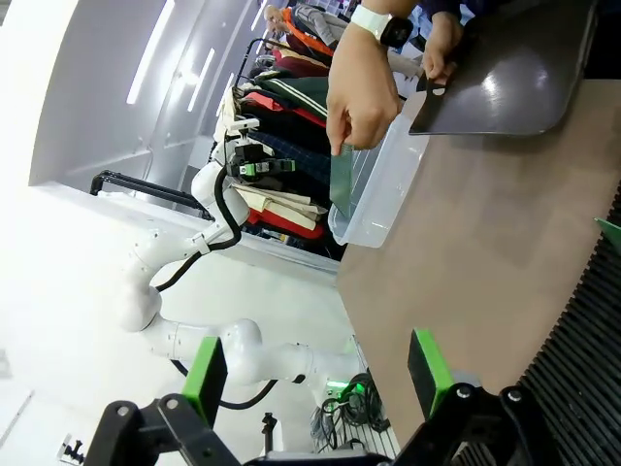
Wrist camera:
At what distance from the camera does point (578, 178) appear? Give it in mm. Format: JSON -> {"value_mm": 313}
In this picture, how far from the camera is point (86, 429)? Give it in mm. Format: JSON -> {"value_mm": 2197}
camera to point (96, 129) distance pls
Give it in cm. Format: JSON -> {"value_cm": 236.6}
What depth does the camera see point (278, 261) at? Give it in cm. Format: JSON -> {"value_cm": 215.7}
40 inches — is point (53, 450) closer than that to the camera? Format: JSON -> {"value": false}
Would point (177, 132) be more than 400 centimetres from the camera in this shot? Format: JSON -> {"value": true}
